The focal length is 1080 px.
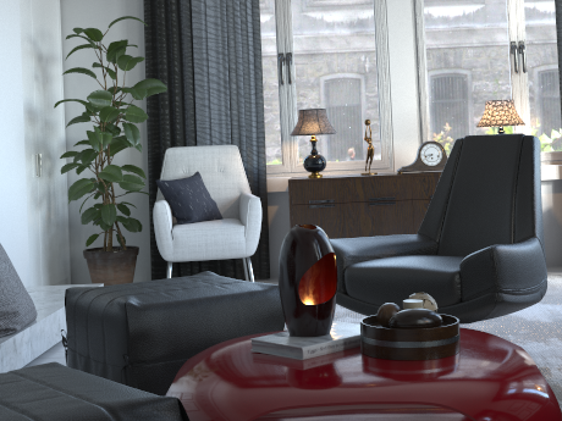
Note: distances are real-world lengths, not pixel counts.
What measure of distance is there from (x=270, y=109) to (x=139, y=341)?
354 cm

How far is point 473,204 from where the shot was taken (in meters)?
4.36

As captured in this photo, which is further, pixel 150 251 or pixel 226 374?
pixel 150 251

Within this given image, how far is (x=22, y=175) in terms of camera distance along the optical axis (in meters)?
5.52

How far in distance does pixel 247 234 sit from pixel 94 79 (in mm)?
1558

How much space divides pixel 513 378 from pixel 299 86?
432 centimetres

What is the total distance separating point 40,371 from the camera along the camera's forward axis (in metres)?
2.35

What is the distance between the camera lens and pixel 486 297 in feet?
12.1

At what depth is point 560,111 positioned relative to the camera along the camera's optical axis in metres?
6.54

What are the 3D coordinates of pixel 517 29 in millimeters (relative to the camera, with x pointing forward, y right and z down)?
(6495, 1439, -1098)

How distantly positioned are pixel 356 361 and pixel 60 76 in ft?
14.8

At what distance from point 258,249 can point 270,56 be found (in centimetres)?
118

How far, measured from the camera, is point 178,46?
257 inches

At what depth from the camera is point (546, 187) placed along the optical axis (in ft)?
21.5

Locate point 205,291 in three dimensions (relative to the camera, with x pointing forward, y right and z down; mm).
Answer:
(3491, -239, 253)

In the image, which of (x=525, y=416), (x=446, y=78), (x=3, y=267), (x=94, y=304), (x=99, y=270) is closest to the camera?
(x=525, y=416)

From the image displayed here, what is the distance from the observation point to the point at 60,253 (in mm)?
6579

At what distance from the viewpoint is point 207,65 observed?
6.53m

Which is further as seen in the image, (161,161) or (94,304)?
(161,161)

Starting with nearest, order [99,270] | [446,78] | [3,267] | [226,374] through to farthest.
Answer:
1. [226,374]
2. [3,267]
3. [99,270]
4. [446,78]

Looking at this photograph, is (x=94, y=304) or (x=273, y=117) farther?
(x=273, y=117)

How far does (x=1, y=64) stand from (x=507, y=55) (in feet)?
10.00

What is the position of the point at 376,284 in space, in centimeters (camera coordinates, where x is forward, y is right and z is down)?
(396, 35, 27)
